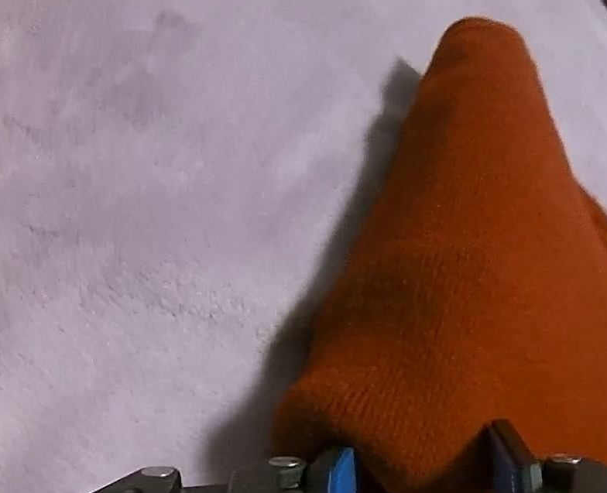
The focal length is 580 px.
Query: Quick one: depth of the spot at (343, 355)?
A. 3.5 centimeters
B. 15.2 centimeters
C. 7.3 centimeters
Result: B
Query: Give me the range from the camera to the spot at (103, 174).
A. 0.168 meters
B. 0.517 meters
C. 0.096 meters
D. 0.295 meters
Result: A
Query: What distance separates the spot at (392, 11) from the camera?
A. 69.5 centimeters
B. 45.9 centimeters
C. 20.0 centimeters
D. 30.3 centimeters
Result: D
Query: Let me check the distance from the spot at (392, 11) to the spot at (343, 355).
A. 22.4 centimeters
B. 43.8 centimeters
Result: A
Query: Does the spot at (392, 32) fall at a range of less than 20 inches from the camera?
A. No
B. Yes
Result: B
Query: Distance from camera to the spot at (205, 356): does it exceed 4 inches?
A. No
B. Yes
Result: B
